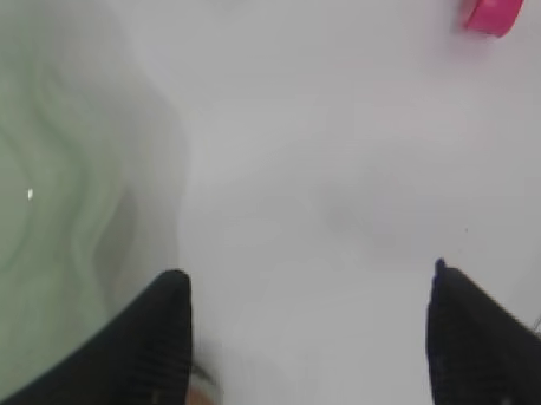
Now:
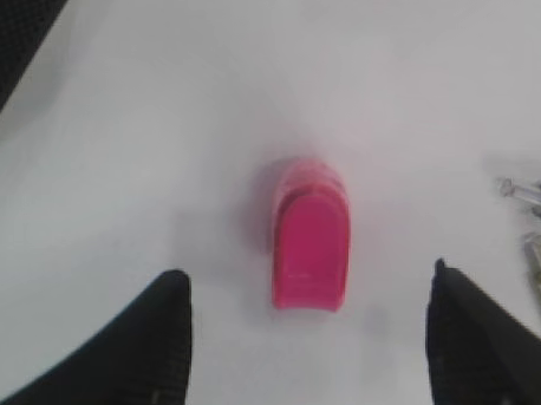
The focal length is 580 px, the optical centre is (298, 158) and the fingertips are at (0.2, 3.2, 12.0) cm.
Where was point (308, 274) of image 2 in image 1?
[496, 2]
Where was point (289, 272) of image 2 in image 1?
out of view
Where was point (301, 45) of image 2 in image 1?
out of view
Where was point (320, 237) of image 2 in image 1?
out of view
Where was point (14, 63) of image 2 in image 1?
out of view
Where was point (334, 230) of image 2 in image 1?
out of view
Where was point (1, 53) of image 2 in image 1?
out of view
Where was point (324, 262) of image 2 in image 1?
out of view
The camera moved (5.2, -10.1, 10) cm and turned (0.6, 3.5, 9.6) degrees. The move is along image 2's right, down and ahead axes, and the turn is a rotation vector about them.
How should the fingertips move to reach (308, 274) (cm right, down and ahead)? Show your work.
Match in image 1: (496, 2)
Lens distortion: small
Without the rotation = (496, 2) rotated by (-0.6, -3.5, -9.6) degrees = (429, -16)
Parallax in y = -16 − 274 = -290 px
Pixels from centre = -16 − 158 = -174 px
Depth = (focal length × move down − pixels from centre × move ahead) ÷ parallax = (580 × (-10.1) − (-174) × 10) ÷ (-290) = (-5858 − (-1740)) ÷ (-290) = -4118 ÷ (-290) = 14.2 cm
Right of the camera = (x − centre x) × depth ÷ focal length = (308 − 298) × 14.2 ÷ 580 = 0.2 cm
Down from the camera = (y − centre y) × depth ÷ focal length = (274 − 158) × 14.2 ÷ 580 = 2.8 cm
From the fingertips = (right, down, depth) − fingertips = (0.2, 2.8, 14.2) − (0.2, 3.2, 12.0) = (0.0, -0.4, 2.2) cm
Between the fingers? no
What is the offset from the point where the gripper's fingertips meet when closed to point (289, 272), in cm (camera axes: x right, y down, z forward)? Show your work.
Match in image 1: out of view, so can't triangulate
Depth by eye ≈ 14.2 cm
Right of the camera = (x − centre x) × depth ÷ focal length = (289 − 298) × 14.2 ÷ 580 = -0.2 cm
Down from the camera = (y − centre y) × depth ÷ focal length = (272 − 158) × 14.2 ÷ 580 = 2.8 cm
From the fingertips = (right, down, depth) − fingertips = (-0.2, 2.8, 14.2) − (0.2, 3.2, 12.0) = (-0.4, -0.4, 2.2) cm
Between the fingers? no
